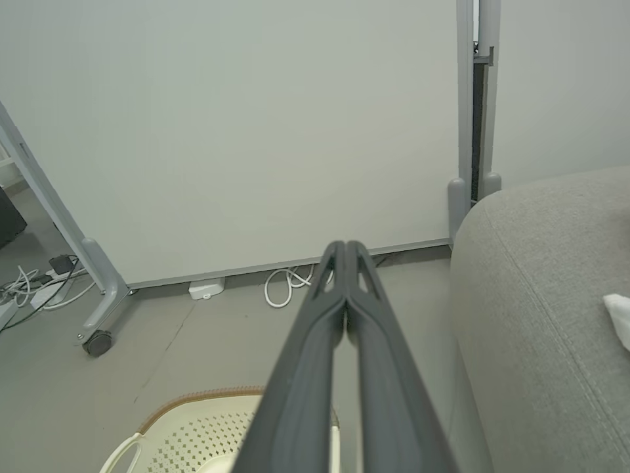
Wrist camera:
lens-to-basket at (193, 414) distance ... 0.506 metres
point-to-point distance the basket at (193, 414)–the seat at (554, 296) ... 0.517 metres
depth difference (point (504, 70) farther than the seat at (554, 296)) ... 0.322 metres
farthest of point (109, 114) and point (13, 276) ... Point (13, 276)
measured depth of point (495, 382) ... 0.308 metres
